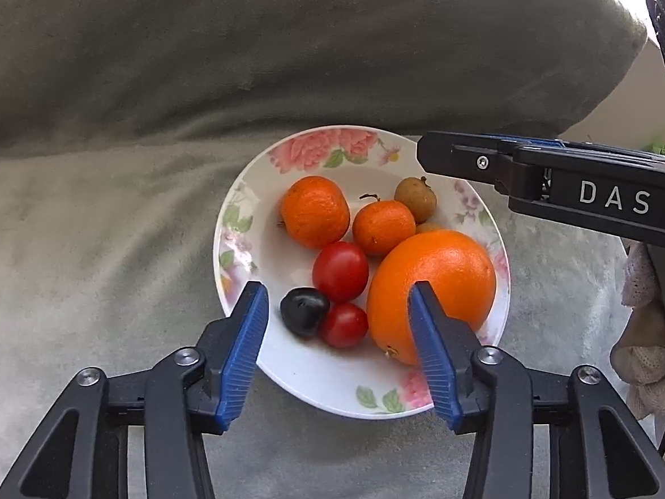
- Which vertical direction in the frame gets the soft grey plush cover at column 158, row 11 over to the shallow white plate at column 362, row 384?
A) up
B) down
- B
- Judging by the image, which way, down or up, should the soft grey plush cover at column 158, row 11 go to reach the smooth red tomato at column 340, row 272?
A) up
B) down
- B
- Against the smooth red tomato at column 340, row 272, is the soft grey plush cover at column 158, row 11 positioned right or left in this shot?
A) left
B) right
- A
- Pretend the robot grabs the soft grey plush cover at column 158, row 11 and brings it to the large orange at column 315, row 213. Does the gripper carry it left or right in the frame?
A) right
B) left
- A
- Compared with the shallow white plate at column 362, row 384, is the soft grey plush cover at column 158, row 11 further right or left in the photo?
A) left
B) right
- A
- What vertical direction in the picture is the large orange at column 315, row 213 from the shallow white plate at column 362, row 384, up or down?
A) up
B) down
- A
